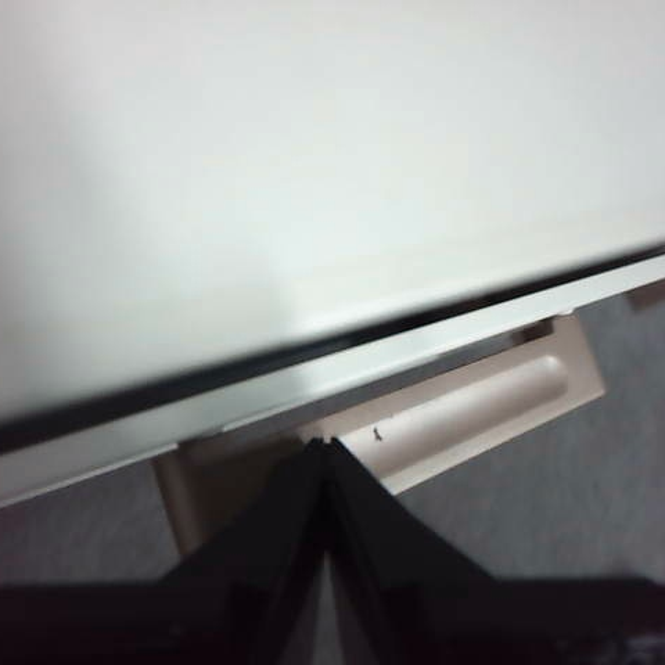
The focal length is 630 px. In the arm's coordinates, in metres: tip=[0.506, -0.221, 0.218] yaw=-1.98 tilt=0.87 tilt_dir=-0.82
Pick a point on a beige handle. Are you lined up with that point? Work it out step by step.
Beige handle: at (480, 416)
Going straight down, the gripper lands at: (141, 561)
Gap right in the image ≈ 0.045 m
Gap up in the image ≈ 0.022 m
Image right, in the arm's axes = (cos(yaw), sin(yaw)) = (cos(-1.98), sin(-1.98)) = (-0.398, -0.917)
Image up, in the arm's axes = (-sin(yaw), cos(yaw)) = (0.917, -0.398)
Move = gap right × image right + gap up × image up = 0.045 × (-0.398, -0.917) + 0.022 × (0.917, -0.398) = (0.002, -0.050) m
Goal = tip + move = (0.506, -0.221) + (0.002, -0.050) = (0.508, -0.271) m
Length of the move = √(0.002² + (-0.050)²) = 0.050 m
Lined up (within 0.02 m)? 0.050 ≥ 0.02, so no
